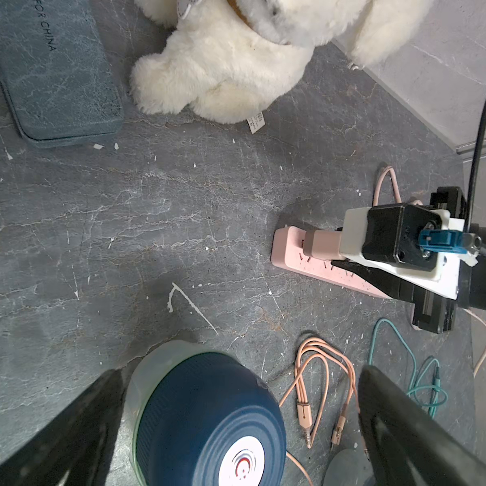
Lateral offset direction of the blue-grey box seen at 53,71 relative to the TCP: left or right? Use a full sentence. Horizontally, the blue-grey box seen at 53,71 is offset from the gripper to the left.
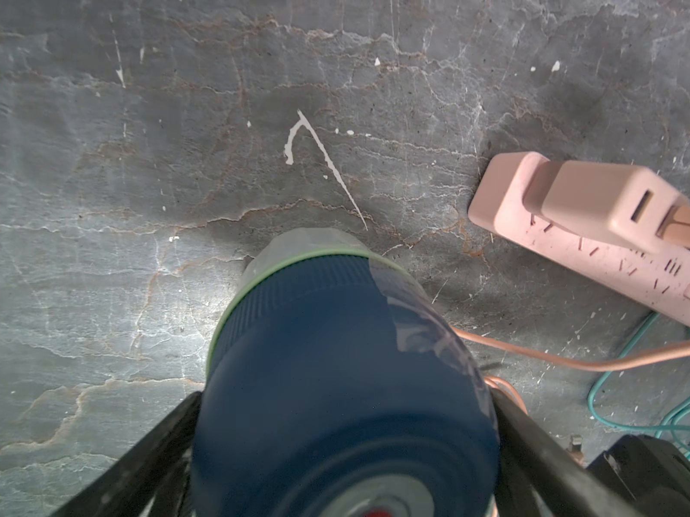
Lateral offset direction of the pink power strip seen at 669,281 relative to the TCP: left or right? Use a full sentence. Horizontally, the pink power strip seen at 669,281 is offset from the gripper to the right.
